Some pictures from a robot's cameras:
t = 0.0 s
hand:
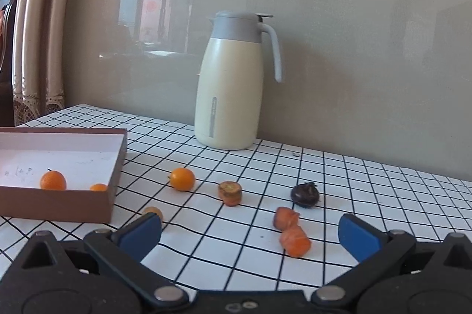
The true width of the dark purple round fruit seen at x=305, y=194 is 4.2 centimeters.
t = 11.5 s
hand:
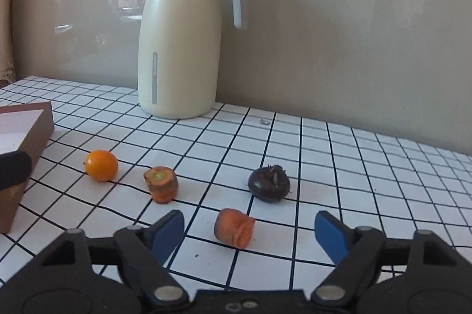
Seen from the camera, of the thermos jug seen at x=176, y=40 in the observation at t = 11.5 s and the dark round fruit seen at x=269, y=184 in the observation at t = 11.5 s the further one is the thermos jug.
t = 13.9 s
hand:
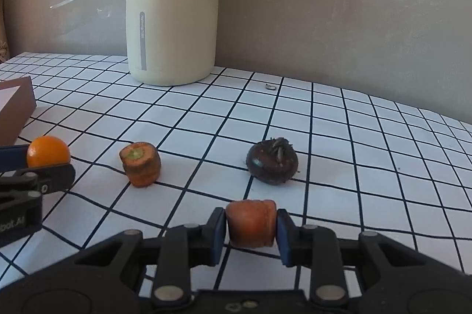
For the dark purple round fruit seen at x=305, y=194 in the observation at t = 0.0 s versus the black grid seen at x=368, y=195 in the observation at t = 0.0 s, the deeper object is the black grid.
